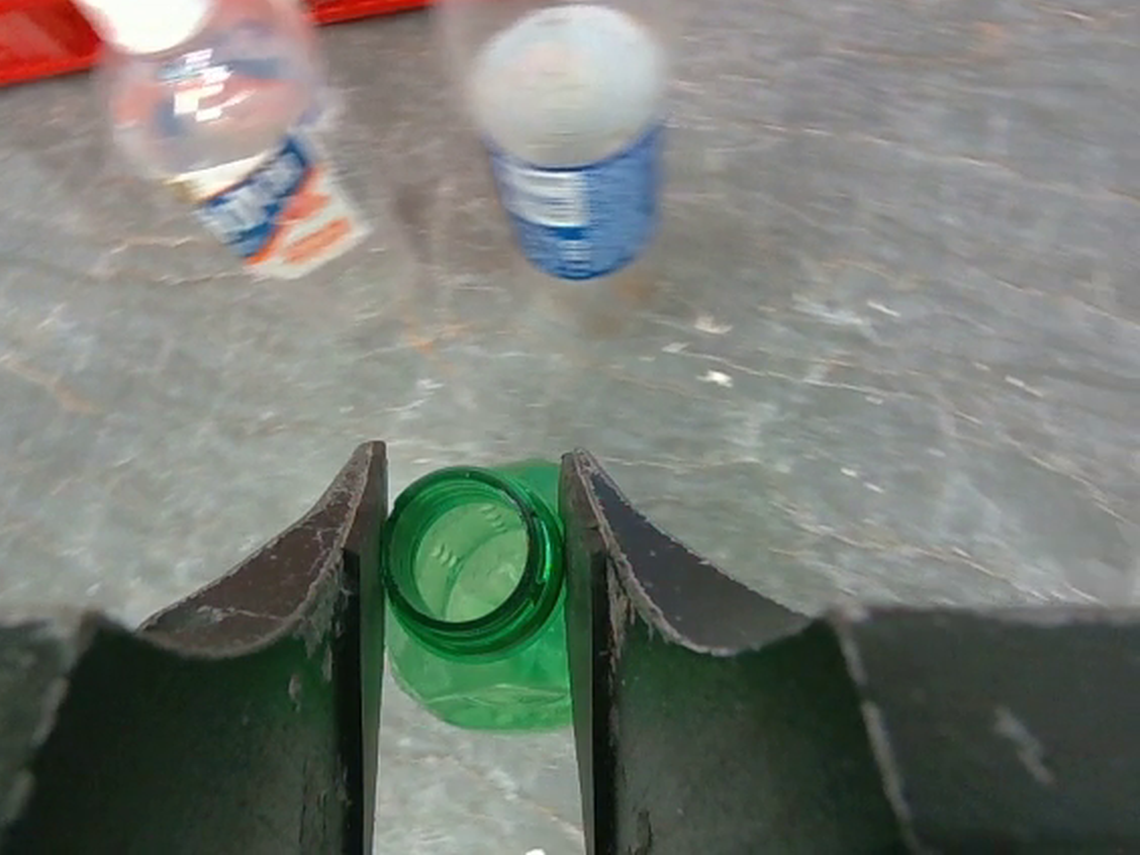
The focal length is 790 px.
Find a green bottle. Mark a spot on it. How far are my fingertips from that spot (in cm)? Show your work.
Where the fingertips would meet: pixel (478, 466), depth ≈ 14.9 cm
Green bottle: pixel (473, 550), depth ≈ 13.1 cm
Forward = object depth − fingertip depth = 13.1 − 14.9 = -1.8 cm
Right of the fingertips ≈ 0.0 cm
Down from the fingertips ≈ 1.2 cm
Distance = √(forward² + right² + down²) = √((-1.8)² + 0.0² + 1.2²) = 2.2 cm
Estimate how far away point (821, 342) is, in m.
0.339
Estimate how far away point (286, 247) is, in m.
0.285
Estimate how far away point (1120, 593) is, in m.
0.290
